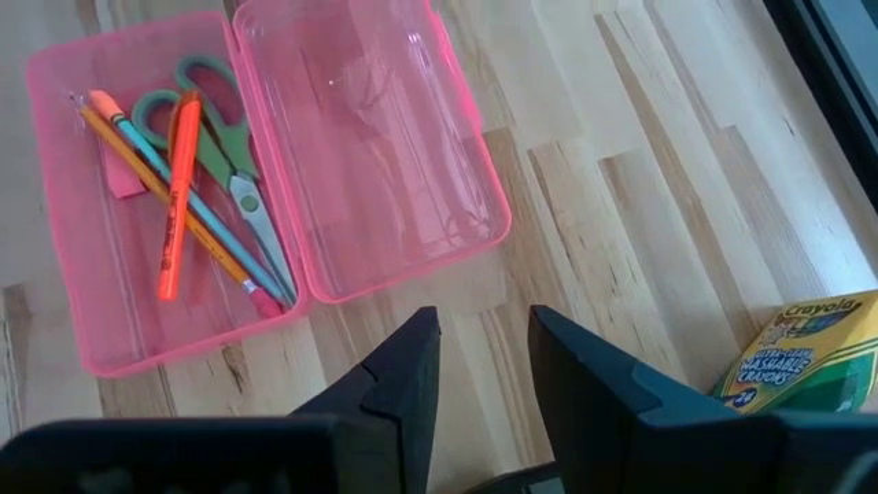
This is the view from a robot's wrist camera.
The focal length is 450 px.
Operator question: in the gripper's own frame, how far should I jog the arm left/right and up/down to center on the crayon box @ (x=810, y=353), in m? 0.189 meters right, then 0.083 meters down
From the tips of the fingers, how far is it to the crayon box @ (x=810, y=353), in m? 0.233 meters
